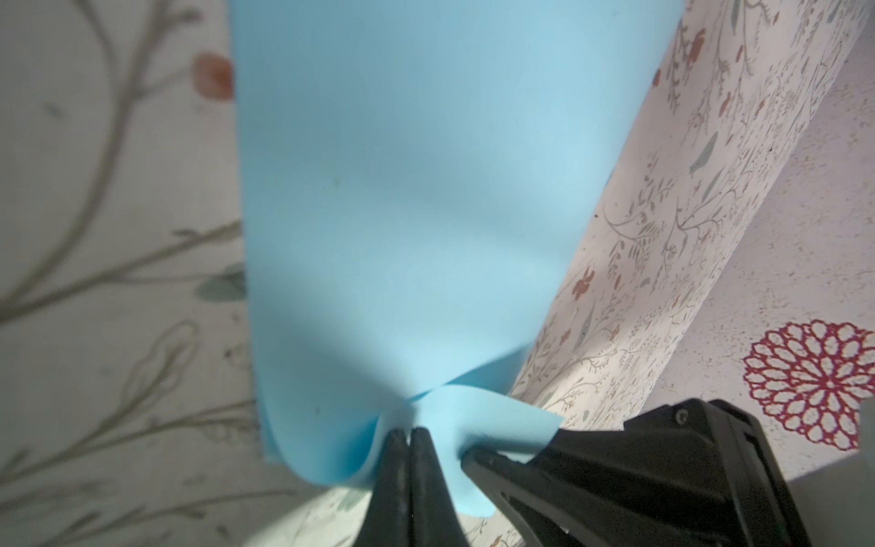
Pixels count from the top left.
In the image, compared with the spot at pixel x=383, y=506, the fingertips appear higher.
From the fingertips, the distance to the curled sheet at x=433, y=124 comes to 8.5 cm.
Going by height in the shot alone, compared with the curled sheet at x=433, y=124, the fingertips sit lower.
